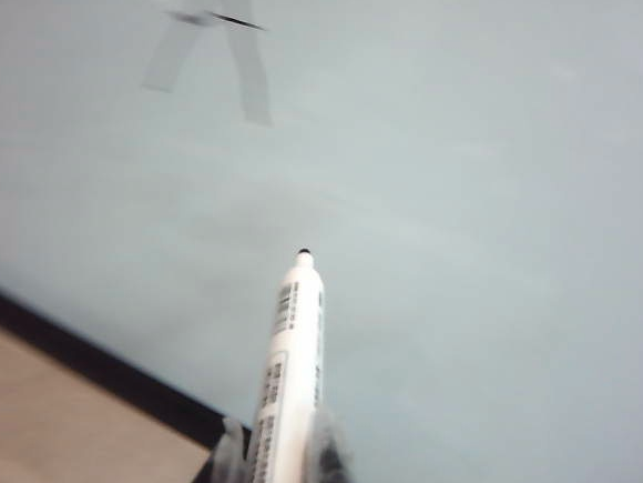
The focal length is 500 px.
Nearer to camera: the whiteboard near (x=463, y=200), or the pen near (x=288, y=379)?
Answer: pen
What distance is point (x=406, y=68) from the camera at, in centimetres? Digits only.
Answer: 31.2
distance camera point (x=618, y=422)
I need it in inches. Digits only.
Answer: 12.4
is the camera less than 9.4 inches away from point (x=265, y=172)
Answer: nope
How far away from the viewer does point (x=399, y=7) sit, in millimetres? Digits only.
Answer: 305
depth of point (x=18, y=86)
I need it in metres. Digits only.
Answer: 0.432
